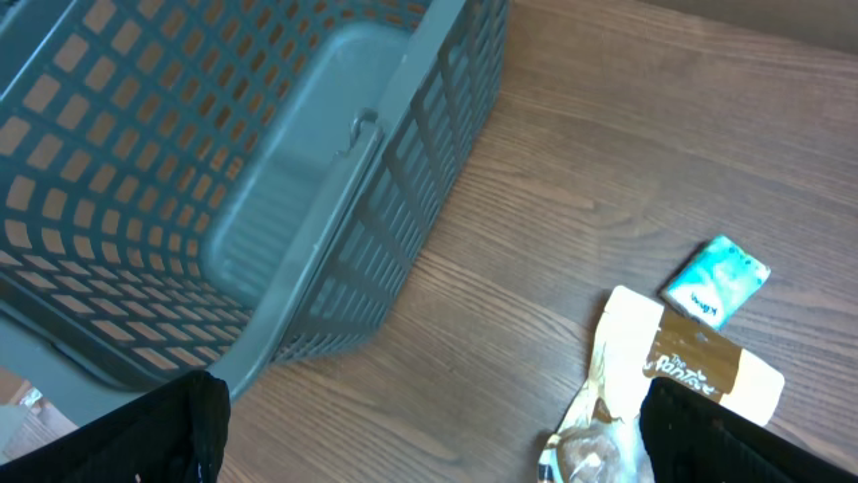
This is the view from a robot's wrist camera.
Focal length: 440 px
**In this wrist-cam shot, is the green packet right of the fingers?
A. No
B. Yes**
B.

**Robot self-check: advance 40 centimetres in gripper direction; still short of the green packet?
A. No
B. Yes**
A.

